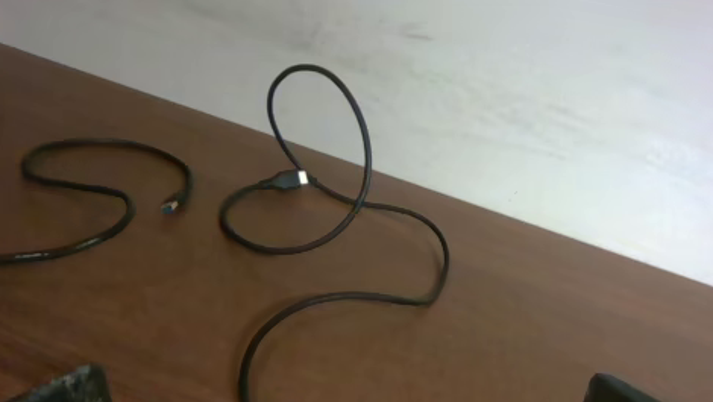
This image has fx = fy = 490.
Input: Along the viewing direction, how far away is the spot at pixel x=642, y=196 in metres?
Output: 0.595
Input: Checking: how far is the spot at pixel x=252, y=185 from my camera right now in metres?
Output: 0.508
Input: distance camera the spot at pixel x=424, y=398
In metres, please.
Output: 0.330
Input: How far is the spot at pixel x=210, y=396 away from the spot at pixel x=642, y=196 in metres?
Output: 0.547
